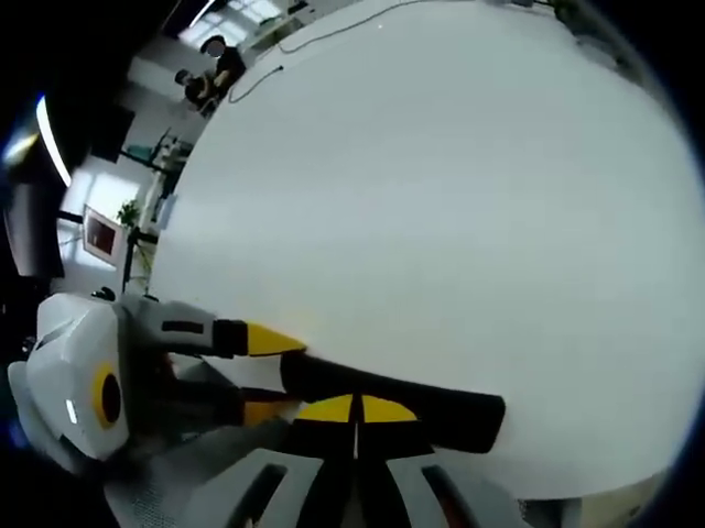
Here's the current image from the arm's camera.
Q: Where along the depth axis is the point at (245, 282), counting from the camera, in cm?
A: 22.3 cm.
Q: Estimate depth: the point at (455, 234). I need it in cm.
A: 12.9 cm.
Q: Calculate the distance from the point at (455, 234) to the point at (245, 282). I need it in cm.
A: 19.9 cm.
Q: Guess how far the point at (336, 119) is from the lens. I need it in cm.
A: 20.3 cm.
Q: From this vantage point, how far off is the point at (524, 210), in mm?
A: 107 mm.
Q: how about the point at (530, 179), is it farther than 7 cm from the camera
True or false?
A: True.
